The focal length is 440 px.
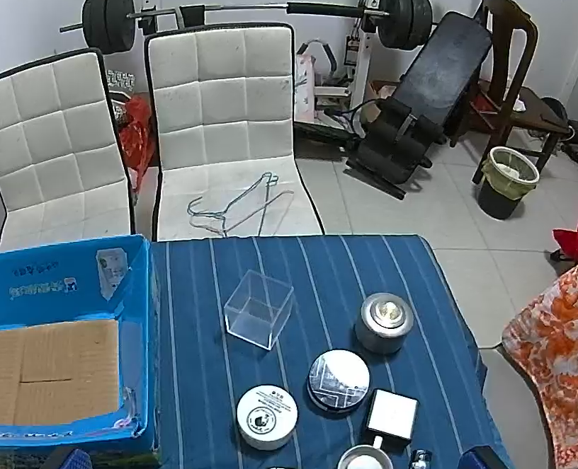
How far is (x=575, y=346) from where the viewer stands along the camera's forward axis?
729mm

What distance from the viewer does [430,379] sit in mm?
537

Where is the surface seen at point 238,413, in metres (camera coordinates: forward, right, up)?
(0.456, -0.057, -0.199)

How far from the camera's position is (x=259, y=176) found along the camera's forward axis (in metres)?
1.254

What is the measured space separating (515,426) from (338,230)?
3.493ft

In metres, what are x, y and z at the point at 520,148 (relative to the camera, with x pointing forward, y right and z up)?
(2.229, 1.310, 0.549)

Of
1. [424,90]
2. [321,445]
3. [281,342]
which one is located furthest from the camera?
[424,90]

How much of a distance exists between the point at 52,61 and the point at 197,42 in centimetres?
38.9

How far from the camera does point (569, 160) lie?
238.7cm

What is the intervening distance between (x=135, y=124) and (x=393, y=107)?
3.588ft

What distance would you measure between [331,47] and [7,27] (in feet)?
4.950

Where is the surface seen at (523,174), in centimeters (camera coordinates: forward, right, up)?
(178.5, 106.3, 32.1)

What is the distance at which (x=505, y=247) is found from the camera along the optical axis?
5.711 feet

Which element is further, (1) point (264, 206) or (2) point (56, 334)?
(1) point (264, 206)

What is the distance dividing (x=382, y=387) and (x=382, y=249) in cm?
23.9

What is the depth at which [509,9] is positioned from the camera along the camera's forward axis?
1496 millimetres

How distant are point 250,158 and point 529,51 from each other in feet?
4.089

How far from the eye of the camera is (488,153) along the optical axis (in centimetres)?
189.0

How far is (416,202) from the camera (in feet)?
6.171

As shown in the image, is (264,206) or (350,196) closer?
(264,206)

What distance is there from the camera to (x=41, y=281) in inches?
20.37

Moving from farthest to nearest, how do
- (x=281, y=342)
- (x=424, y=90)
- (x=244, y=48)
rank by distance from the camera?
(x=424, y=90) > (x=244, y=48) > (x=281, y=342)
